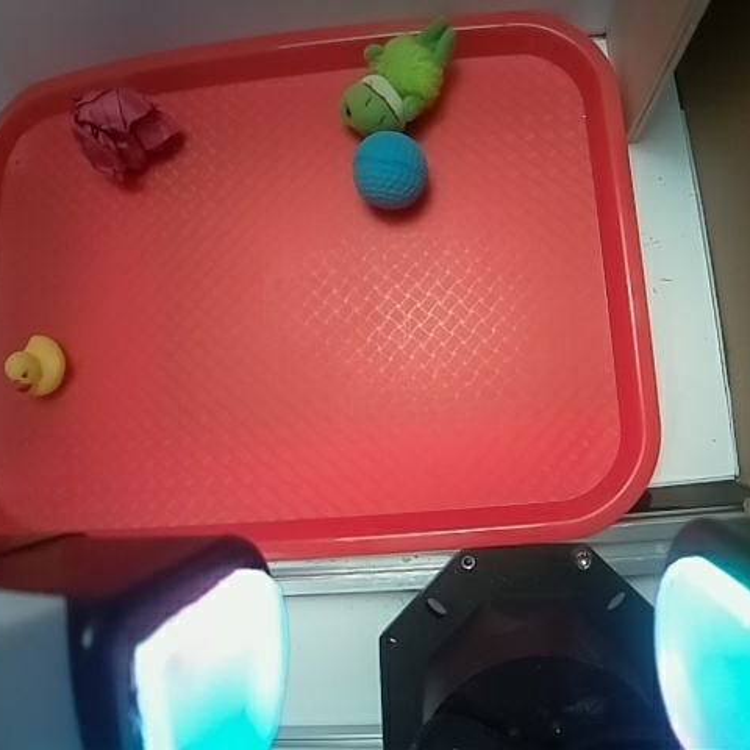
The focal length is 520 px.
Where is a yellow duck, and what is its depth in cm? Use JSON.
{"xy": [35, 367], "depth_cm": 30.5}
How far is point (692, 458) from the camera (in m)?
0.314
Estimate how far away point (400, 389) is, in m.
0.315
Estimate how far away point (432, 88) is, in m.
0.313
